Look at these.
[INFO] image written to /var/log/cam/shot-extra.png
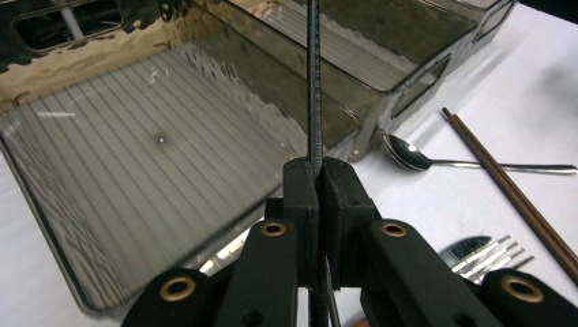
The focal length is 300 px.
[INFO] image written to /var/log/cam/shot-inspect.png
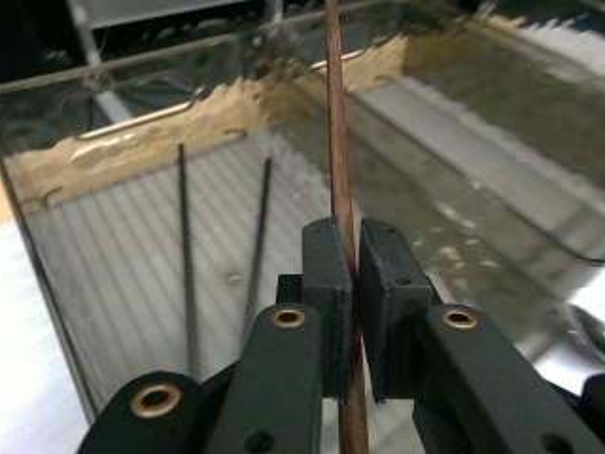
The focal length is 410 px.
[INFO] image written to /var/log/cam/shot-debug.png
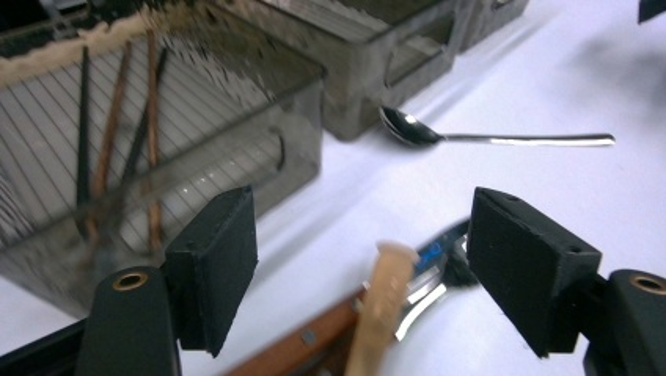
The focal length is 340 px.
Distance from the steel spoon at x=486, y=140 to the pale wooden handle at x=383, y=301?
Roughly 6.5 inches
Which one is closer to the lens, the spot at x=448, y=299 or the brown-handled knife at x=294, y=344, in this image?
The brown-handled knife at x=294, y=344
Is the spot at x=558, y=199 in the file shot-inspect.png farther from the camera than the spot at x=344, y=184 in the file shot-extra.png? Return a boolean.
True
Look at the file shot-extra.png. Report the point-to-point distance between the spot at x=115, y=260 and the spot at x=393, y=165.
Roughly 8.6 inches
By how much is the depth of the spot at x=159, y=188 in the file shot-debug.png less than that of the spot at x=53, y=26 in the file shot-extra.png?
4.5 inches
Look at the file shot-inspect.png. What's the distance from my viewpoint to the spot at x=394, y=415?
Roughly 7.6 inches
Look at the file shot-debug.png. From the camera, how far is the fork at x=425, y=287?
Roughly 7.1 inches
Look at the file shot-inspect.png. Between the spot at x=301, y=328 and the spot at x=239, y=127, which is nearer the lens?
The spot at x=301, y=328
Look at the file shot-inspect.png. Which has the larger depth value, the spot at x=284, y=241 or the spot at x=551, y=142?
The spot at x=551, y=142
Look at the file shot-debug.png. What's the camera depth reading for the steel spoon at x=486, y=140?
Roughly 10.1 inches
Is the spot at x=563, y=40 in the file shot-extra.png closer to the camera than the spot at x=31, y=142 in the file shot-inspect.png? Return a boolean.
False
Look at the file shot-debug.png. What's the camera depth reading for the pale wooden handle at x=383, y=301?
Roughly 5.9 inches
